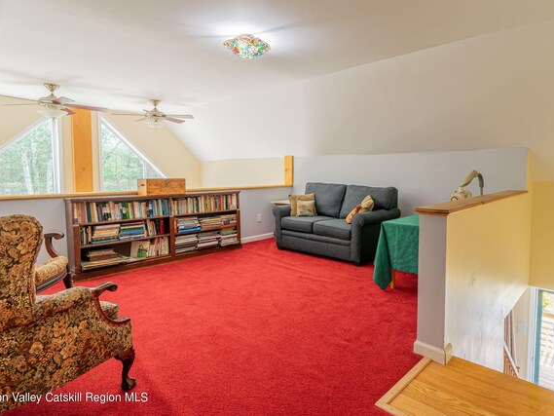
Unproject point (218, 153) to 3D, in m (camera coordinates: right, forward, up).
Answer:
(-1.31, 7.79, 1.22)

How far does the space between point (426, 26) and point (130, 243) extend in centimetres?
379

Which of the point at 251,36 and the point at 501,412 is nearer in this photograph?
the point at 501,412

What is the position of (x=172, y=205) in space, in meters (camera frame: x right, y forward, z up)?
(-1.30, 4.34, 0.04)

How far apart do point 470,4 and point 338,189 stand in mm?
2836

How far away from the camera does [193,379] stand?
1893 millimetres

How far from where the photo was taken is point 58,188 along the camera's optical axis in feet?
20.9

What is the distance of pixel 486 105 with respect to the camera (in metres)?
3.62

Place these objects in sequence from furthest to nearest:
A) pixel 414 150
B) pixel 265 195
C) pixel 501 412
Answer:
pixel 265 195
pixel 414 150
pixel 501 412

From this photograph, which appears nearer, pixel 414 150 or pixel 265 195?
pixel 414 150

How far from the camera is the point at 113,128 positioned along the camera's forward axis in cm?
712

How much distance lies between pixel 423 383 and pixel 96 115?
23.4ft

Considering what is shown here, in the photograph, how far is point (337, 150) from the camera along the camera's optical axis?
18.0 ft

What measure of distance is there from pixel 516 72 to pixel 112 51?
3.96 meters

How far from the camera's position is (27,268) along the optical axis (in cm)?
133

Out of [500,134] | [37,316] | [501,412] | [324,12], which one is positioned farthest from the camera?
[500,134]

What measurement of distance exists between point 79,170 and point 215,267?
4083 mm

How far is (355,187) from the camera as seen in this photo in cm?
486

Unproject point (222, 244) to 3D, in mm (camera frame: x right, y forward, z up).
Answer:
(-762, 4843, -504)

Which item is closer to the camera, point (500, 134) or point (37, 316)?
point (37, 316)

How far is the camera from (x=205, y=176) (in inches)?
337

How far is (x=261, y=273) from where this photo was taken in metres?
3.87

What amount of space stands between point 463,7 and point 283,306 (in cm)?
270
